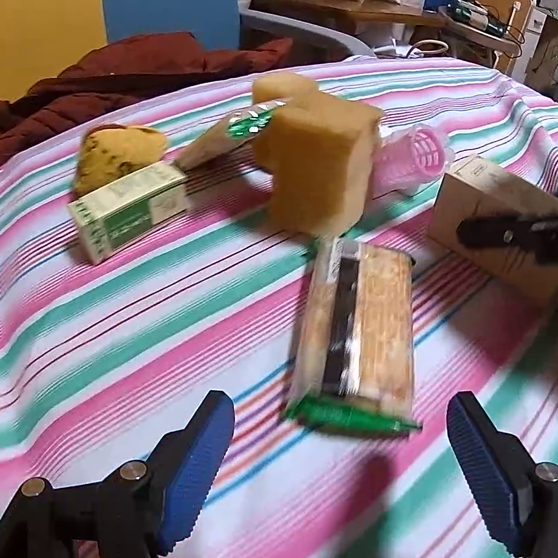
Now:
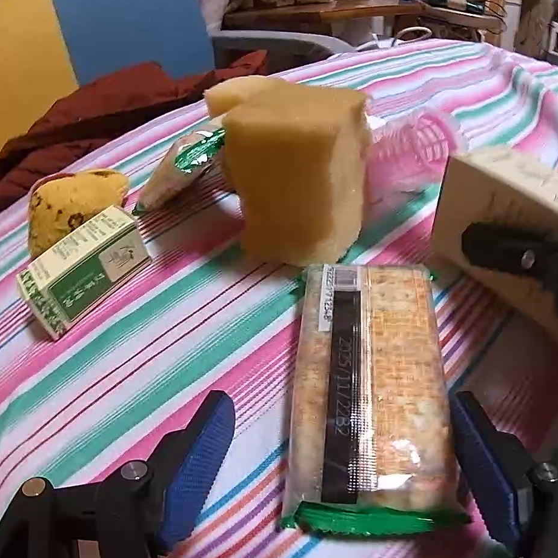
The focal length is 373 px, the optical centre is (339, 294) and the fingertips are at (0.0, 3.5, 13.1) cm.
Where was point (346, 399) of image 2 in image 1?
[343, 331]
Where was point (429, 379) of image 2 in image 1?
[402, 326]
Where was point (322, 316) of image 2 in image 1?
[330, 273]
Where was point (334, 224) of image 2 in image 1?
[344, 207]
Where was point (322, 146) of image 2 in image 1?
[344, 146]
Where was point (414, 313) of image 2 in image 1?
[396, 281]
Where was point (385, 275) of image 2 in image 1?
[378, 252]
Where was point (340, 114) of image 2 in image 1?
[362, 123]
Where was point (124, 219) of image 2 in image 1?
[174, 173]
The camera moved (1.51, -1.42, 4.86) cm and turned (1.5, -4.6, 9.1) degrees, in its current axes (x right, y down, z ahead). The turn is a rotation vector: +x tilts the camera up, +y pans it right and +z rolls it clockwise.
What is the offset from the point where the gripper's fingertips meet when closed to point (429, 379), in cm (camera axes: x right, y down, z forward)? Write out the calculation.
Same point in image 1: (402, 326)
Lens distortion: small
Corrected for the turn = (402, 326) rotated by (-1.5, 4.6, -9.1) degrees = (439, 323)
Disparity in y = 323 - 379 = -56 px
Pixels from centre = 323 - 294 = 29 px
Depth = (focal length × move down - pixels from centre × move ahead) / disparity = (373 × (-1.42) - 29 × 4.86) / (-56) = (-529.66 - 140.94) / (-56) = -670.6 / (-56) = 12.0 cm
Right of the camera = (x - centre x) × depth / focal length = (429 - 339) × 12.0 / 373 = 2.9 cm
Down from the camera = (y - centre y) × depth / focal length = (379 - 294) × 12.0 / 373 = 2.7 cm
From the fingertips = (right, down, depth) - fingertips = (2.9, 2.7, 12.0) - (0.0, 3.5, 13.1) = (2.9, -0.8, -1.1) cm
Would closing now pinch that exact spot? maybe
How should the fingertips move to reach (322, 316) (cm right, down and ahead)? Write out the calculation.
Same point in image 1: (330, 273)
Lens distortion: small
Corrected for the turn = (330, 273) rotated by (-1.5, 4.6, -9.1) degrees = (357, 282)
Disparity in x = 357 - 322 = 35 px
Pixels from centre = 357 - 339 = 18 px
Depth = (focal length × move right - pixels from centre × move ahead) / disparity = (373 × 1.51 - 18 × 4.86) / 35 = (563.23 - 87.48) / 35 = 475.75 / 35 = 13.6 cm
Right of the camera = (x - centre x) × depth / focal length = (322 - 339) × 13.6 / 373 = -0.6 cm
Down from the camera = (y - centre y) × depth / focal length = (316 - 294) × 13.6 / 373 = 0.8 cm
From the fingertips = (right, down, depth) - fingertips = (-0.6, 0.8, 13.6) - (0.0, 3.5, 13.1) = (-0.6, -2.7, 0.5) cm
Would closing now pinch that exact spot? no
